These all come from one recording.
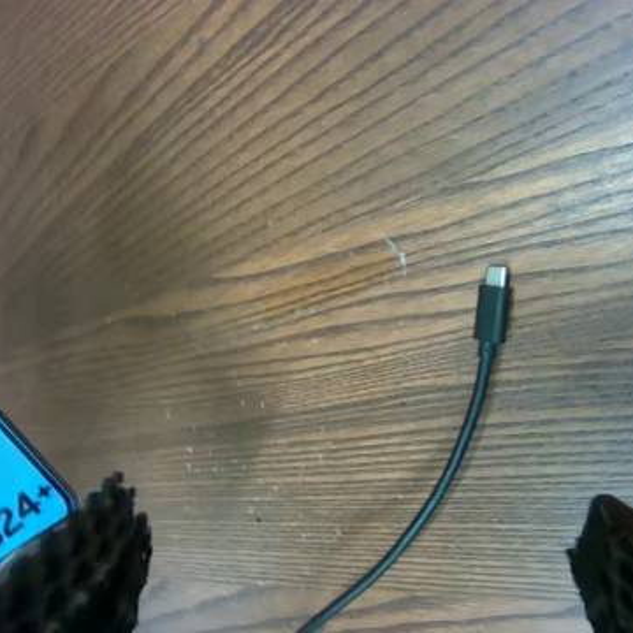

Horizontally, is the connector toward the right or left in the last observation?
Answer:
right
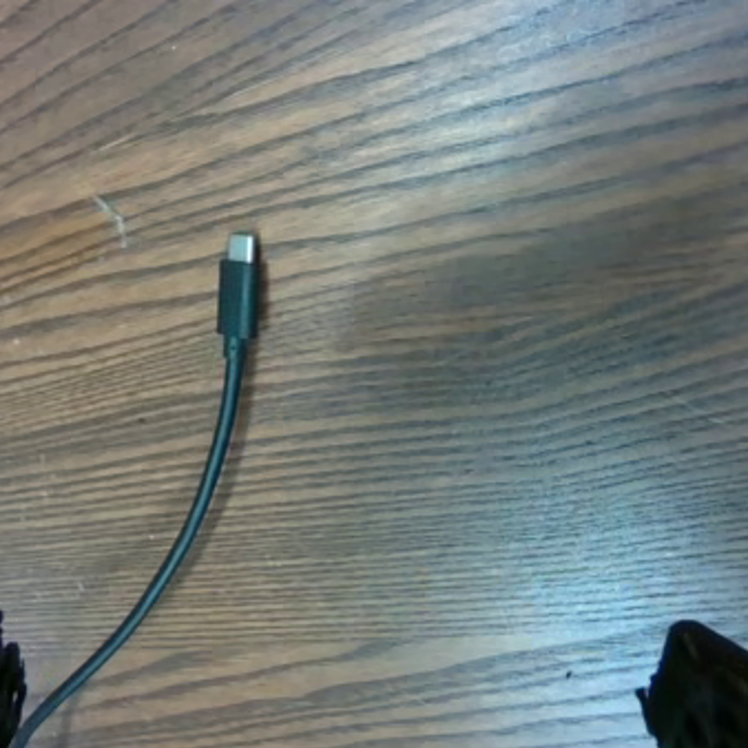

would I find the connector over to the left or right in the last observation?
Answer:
left
